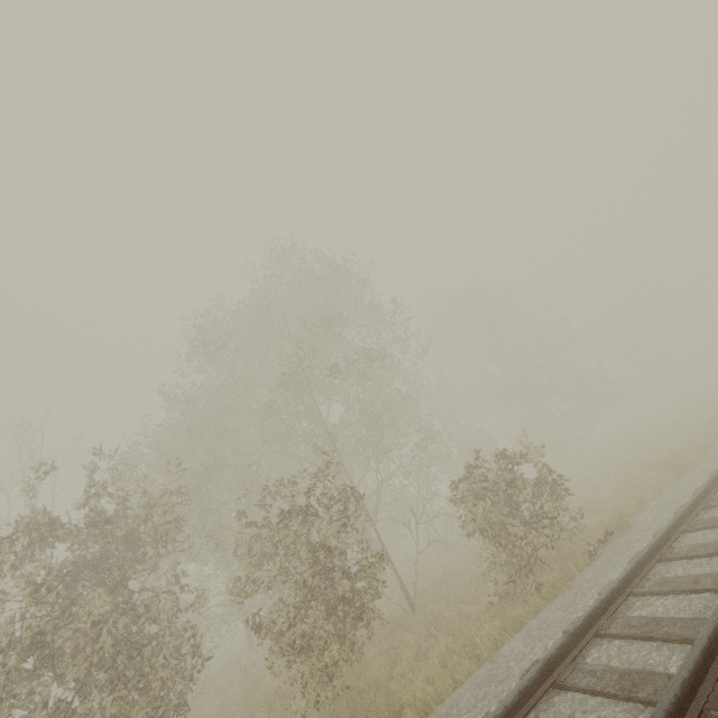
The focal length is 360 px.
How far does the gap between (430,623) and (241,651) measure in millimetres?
13804

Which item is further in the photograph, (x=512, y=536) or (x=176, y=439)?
(x=176, y=439)

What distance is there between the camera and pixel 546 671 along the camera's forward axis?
13.6ft

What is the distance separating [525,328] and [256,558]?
34.2m

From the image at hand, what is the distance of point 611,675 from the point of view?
3.70 metres

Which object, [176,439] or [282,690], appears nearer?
[282,690]

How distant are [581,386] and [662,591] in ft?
97.7

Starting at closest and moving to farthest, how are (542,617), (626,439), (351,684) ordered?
1. (542,617)
2. (351,684)
3. (626,439)

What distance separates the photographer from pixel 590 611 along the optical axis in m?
4.70

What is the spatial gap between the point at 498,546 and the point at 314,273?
1622 cm

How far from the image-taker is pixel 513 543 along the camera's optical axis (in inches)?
308

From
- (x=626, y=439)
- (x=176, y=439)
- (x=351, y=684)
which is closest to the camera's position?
(x=351, y=684)

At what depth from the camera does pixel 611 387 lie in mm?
28438

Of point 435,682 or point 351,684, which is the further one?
point 351,684

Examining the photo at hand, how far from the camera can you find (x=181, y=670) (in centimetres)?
744

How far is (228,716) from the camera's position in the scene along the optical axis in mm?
9703

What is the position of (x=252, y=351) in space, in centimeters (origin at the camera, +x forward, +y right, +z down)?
(2080, -614, -42)

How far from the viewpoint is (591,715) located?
3.42 metres

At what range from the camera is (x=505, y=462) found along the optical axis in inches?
364

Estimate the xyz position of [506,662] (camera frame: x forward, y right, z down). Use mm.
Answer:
(5332, 2191, 4507)

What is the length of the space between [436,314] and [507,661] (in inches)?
1223

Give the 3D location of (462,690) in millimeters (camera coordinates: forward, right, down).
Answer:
(5195, 1502, 4798)
